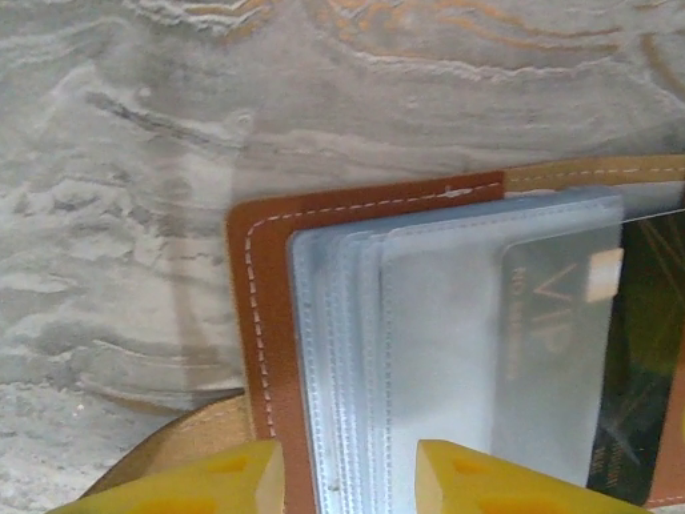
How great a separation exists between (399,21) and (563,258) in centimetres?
5.5

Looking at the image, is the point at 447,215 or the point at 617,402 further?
the point at 617,402

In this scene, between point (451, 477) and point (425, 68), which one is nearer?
point (451, 477)

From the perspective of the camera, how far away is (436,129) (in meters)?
0.105

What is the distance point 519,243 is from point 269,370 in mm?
55

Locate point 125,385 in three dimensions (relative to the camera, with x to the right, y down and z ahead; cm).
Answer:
(-4.3, 2.6, 10.3)

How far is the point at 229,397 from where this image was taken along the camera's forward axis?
0.360 feet

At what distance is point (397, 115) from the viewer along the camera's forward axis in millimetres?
102

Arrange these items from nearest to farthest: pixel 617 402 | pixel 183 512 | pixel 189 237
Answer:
pixel 183 512
pixel 189 237
pixel 617 402

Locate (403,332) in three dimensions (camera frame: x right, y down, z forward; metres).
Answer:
(0.012, 0.015, 0.101)

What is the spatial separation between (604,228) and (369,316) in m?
0.051

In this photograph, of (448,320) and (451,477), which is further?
(448,320)

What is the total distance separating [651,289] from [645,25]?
0.057 m

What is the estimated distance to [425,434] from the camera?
0.108 m

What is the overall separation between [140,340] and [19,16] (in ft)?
0.190

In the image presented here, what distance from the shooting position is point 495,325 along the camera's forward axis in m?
0.104

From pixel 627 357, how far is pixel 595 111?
0.184 ft

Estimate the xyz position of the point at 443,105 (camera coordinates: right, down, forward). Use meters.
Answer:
(0.020, -0.030, 0.104)

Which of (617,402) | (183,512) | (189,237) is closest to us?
(183,512)

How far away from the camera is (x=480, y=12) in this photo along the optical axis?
0.100 meters

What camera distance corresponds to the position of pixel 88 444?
0.343 feet

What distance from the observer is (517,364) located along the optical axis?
10.8 cm

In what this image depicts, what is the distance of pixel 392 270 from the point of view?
9.5 cm
